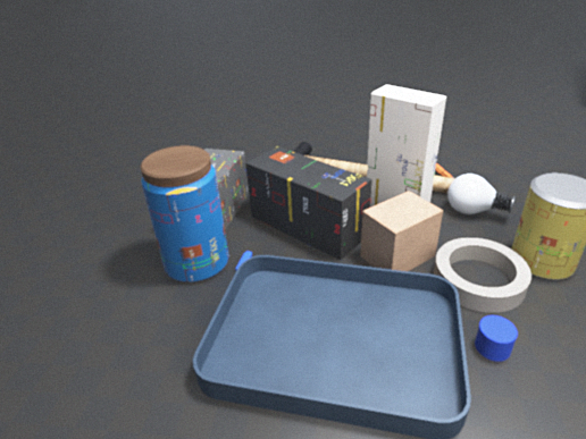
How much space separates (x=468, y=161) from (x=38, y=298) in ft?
2.279

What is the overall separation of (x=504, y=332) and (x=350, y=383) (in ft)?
0.521

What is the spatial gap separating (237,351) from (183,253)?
13.3cm

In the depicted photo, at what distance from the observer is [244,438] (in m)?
0.377

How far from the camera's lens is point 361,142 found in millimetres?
850

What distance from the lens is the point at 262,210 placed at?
62.2 cm

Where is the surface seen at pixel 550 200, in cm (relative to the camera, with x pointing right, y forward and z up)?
(28.1, 46.2, 2.1)

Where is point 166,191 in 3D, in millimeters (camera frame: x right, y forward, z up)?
(-135, 461, 30)

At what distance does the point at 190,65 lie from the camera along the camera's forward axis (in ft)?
4.503

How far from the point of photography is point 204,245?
51.0 centimetres

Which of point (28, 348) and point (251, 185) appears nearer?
point (28, 348)

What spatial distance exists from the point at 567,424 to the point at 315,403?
218mm

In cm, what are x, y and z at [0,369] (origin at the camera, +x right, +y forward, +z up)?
(-29.4, 44.9, -15.1)

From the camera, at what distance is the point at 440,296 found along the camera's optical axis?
0.496 m

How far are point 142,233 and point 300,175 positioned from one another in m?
0.249

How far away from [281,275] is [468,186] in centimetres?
29.2

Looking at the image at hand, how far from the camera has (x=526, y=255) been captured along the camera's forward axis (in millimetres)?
513

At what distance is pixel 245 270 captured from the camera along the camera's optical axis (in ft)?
1.743

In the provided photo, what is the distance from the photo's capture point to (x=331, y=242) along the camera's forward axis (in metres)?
0.554
